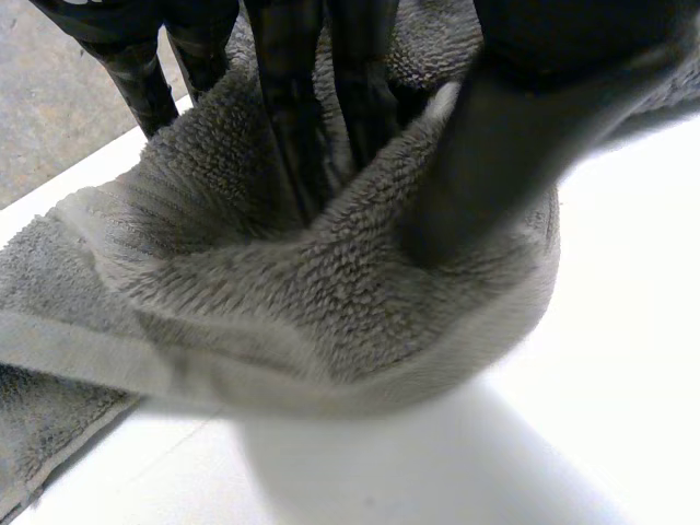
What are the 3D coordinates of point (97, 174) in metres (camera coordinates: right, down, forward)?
(-0.297, -0.108, 0.500)

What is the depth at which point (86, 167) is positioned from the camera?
1.728 ft

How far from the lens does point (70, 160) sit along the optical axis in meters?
0.549

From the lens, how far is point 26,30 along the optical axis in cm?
48.2

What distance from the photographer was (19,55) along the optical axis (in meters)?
0.487

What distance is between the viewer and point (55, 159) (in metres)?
0.541

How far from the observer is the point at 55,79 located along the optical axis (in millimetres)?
511

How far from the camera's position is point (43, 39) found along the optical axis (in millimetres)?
492

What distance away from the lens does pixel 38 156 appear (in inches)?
20.95

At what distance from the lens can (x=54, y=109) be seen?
1.714 ft
